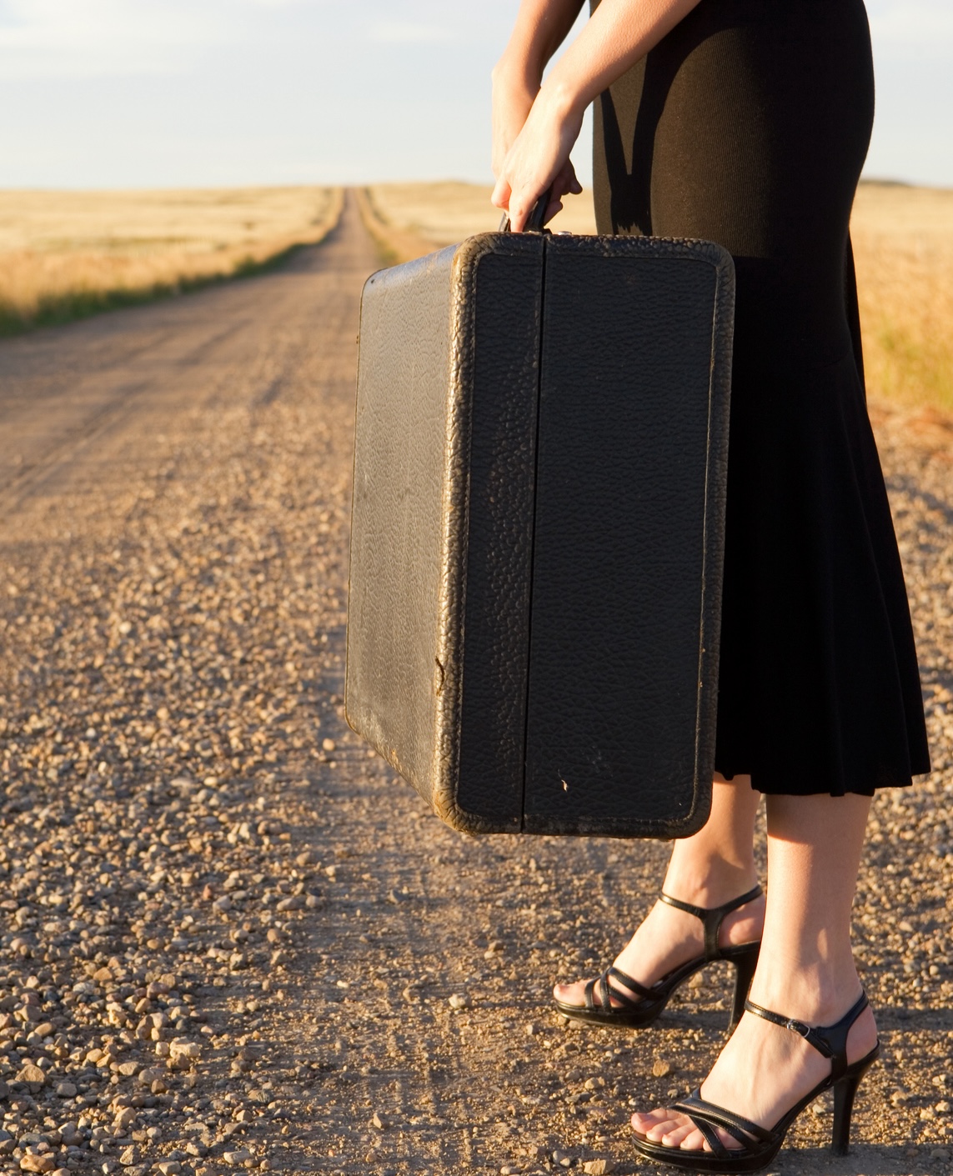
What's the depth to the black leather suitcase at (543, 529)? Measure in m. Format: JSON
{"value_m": 1.369}
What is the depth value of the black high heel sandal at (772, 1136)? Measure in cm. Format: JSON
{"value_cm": 152.6}
